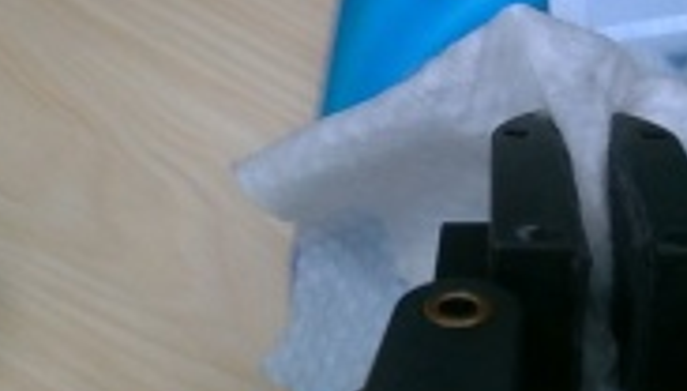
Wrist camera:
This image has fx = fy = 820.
The real-world distance between the white wipe at [403, 163] and the surface at [598, 159] is approximately 2.8 centimetres.
In camera coordinates, the white wipe at [403, 163] has a depth of 11.2 centimetres.
Between the surface at [595, 114] and the surface at [39, 13], the greater distance from the camera belongs to the surface at [39, 13].
The surface at [152, 65] is at a depth of 25.6 centimetres.
The camera sees the surface at [46, 302] at a depth of 21.4 centimetres.
The distance between the camera and the surface at [598, 159] comes out to 9.4 centimetres.
